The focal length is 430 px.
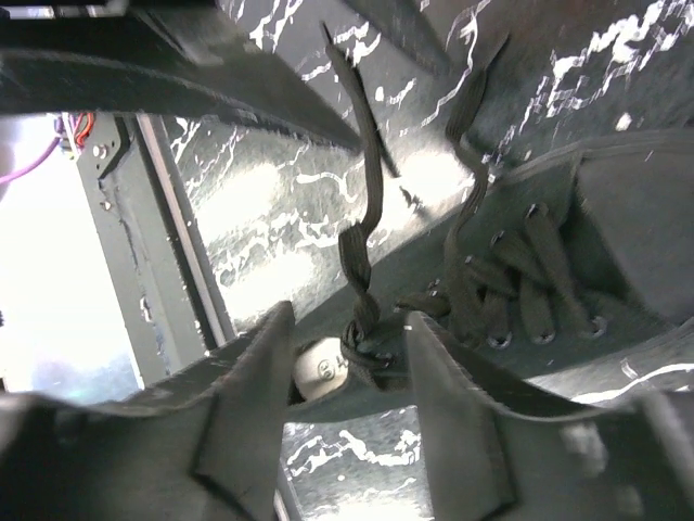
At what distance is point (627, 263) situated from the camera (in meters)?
0.14

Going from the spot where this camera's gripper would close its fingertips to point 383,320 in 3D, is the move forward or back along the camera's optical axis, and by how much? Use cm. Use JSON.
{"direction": "forward", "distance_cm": 3.0}

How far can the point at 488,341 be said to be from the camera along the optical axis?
169 millimetres

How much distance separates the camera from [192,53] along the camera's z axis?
129 millimetres

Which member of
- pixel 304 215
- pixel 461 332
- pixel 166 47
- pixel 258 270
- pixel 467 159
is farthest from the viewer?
pixel 258 270

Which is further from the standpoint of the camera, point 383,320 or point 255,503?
point 383,320

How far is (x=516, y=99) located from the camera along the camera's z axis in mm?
202

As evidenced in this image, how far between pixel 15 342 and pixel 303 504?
60.2 cm

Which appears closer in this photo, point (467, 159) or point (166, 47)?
point (166, 47)

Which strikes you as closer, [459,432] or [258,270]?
[459,432]

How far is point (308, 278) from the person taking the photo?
290 mm

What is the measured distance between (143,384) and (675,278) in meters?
0.45

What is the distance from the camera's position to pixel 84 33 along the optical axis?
4.11 inches

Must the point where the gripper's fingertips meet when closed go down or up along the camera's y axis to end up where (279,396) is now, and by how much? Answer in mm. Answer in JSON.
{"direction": "down", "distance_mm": 20}

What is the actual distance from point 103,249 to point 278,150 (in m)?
0.28

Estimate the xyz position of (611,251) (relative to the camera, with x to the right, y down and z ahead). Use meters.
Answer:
(0.090, -0.005, 0.146)

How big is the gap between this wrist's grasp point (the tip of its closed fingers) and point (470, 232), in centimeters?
7.2

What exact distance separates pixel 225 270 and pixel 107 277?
19.7 cm

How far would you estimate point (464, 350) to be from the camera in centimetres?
10.5

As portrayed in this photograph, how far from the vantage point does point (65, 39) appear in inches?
3.90

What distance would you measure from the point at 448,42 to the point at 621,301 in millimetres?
154

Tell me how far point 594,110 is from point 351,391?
0.544ft

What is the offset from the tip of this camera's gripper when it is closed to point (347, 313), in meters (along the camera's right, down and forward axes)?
(0.000, 0.004, 0.054)

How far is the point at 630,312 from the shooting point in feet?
0.47

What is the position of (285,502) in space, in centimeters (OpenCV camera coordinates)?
(-5.1, 18.5, 32.9)

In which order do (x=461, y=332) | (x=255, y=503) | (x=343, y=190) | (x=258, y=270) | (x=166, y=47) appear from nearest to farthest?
1. (x=255, y=503)
2. (x=166, y=47)
3. (x=461, y=332)
4. (x=343, y=190)
5. (x=258, y=270)

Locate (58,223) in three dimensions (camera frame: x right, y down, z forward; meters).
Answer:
(-0.366, -0.052, 0.525)
